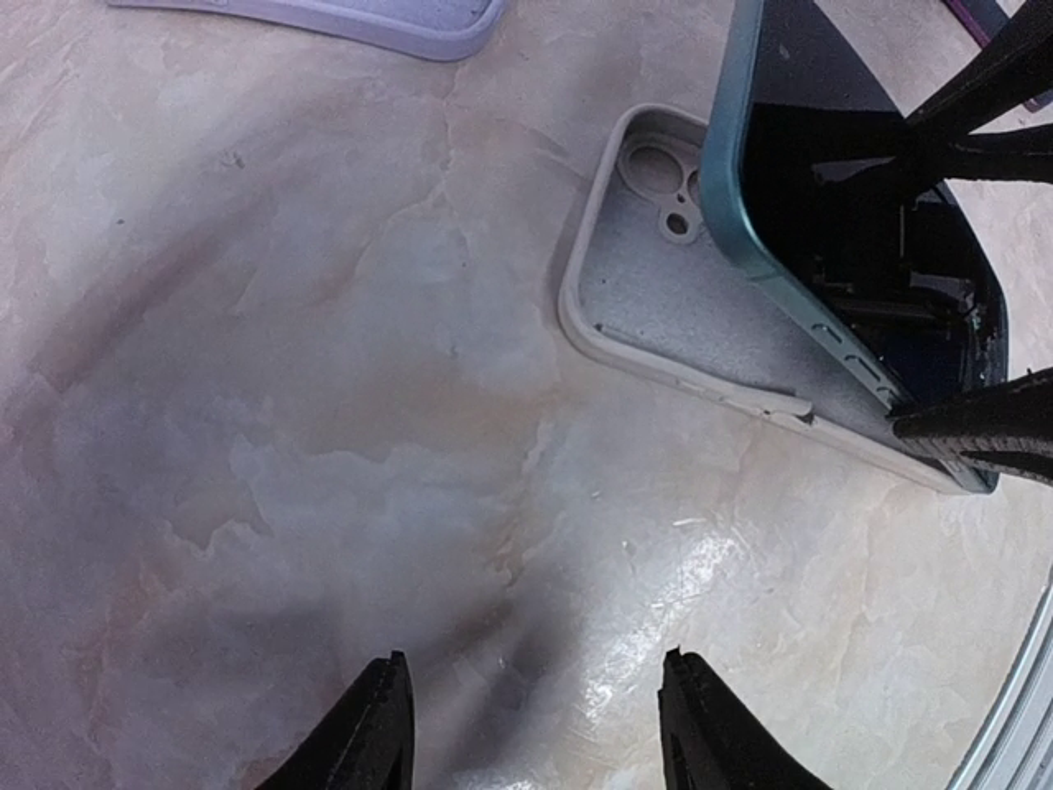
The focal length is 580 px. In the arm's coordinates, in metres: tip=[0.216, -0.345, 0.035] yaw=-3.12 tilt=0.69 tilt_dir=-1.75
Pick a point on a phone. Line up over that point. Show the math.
Phone: pixel (886, 278)
Where the gripper would land: (512, 649)
Offset right in the picture ≈ 0.075 m
Offset up in the picture ≈ 0.075 m
Picture right, in the arm's axes = (cos(yaw), sin(yaw)) = (cos(-3.12), sin(-3.12)) = (-1.000, -0.022)
Picture up, in the arm's axes = (-sin(yaw), cos(yaw)) = (0.022, -1.000)
Move = offset right · picture right + offset up · picture up = 0.075 · (-1.000, -0.022) + 0.075 · (0.022, -1.000) = (-0.073, -0.077) m
Target = tip + move = (0.216, -0.345) + (-0.073, -0.077) = (0.143, -0.422) m
Length of the move = √((-0.073)² + (-0.077)²) = 0.106 m
Lined up to begin with (within 0.02 m)? 0.106 ≥ 0.02, so no
